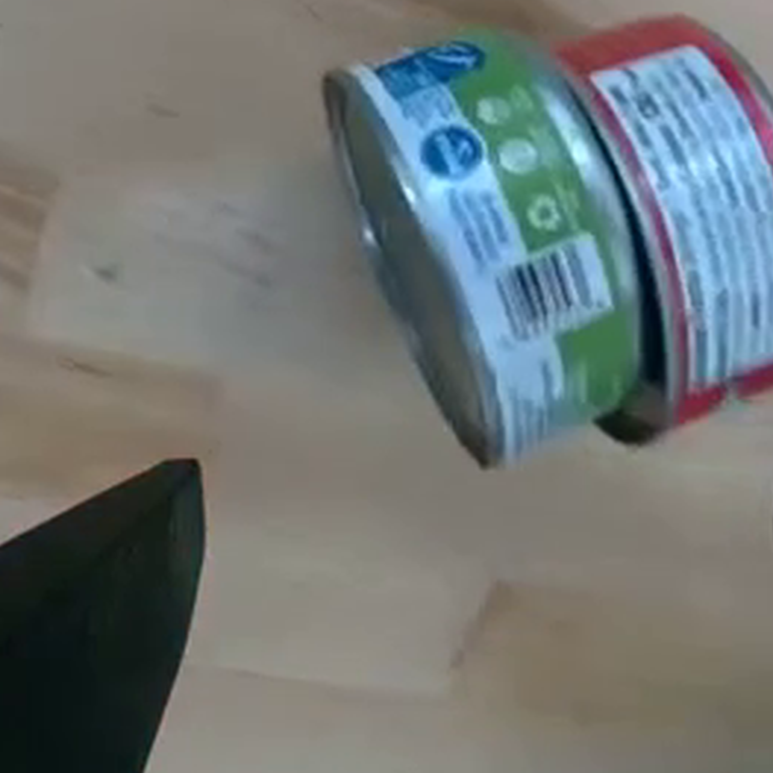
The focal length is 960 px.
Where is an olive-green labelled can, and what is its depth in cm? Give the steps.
Position in the image: (477, 171)
Endpoints: (435, 45), (564, 429)
Size in pixels = √((564 − 435)² + (429 − 45)²) = 405 px
Physical size ≈ 7.2 cm
Distance from the camera = focal length × physical size / size in pixels = 960 × 7.2 / 405 = 17.1 cm
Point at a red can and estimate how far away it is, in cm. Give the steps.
Position in the image: (686, 116)
Endpoints: (673, 19), (722, 404)
Size in pixels = √((722 − 673)² + (404 − 19)²) = 388 px
Physical size ≈ 7.4 cm
Distance from the camera = focal length × physical size / size in pixels = 960 × 7.4 / 388 = 18.3 cm
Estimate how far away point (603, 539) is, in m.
0.290
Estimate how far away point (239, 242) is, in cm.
22.8
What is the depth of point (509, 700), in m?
0.306
